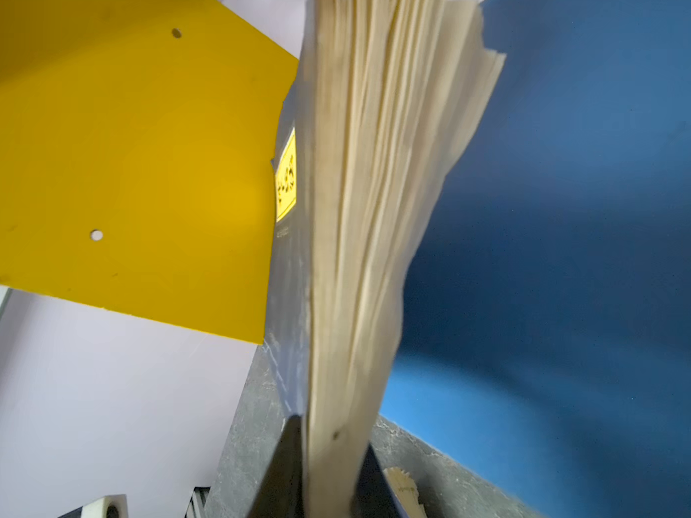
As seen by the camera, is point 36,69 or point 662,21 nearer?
point 662,21

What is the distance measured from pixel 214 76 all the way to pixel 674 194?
0.236 meters

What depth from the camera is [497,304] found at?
4.89 inches

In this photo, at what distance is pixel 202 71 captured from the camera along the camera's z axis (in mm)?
213

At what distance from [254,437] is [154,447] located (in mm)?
214

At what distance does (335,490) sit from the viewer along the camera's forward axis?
0.225 ft

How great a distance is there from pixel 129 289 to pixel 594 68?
9.36 inches

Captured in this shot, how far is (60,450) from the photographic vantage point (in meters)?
0.508

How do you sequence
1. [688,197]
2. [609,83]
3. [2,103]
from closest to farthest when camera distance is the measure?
[688,197], [609,83], [2,103]

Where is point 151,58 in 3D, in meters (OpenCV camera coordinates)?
(-0.121, -0.117, 0.195)

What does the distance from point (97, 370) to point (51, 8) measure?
51.7 cm

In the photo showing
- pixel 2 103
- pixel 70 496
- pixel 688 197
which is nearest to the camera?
pixel 688 197

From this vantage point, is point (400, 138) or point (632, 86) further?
point (632, 86)

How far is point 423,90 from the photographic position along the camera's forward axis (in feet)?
0.227

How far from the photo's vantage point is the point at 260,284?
9.32 inches

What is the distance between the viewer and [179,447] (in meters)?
0.606

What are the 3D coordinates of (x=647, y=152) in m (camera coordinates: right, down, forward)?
(0.086, -0.029, 0.101)

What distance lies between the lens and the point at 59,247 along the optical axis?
171 mm

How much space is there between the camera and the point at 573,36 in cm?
12.8

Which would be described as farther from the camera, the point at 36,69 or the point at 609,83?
the point at 36,69

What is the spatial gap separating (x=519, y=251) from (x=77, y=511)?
38.6 cm

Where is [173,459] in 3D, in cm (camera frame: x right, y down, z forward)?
(-31.4, 33.9, 60.4)

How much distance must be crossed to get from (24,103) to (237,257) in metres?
0.138
